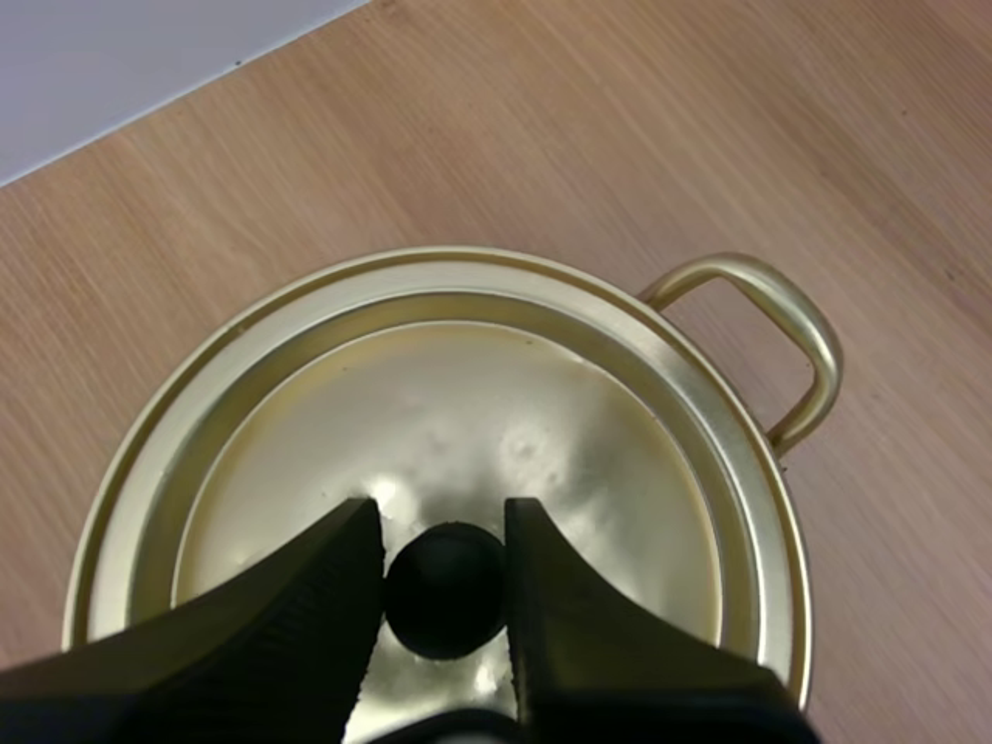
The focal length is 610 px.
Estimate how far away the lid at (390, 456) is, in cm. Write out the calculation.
Physical span ≈ 16.4 cm
Edge pixels: (129, 436), (783, 486)
Apparent span = √((783 − 129)² + (486 − 436)²) = 656 px
Distance = focal length × physical span ÷ apparent span = 610 × 16.4 ÷ 656 = 15.2 cm
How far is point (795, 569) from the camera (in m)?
0.147
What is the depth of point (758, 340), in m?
0.238
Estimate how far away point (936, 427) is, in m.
0.232
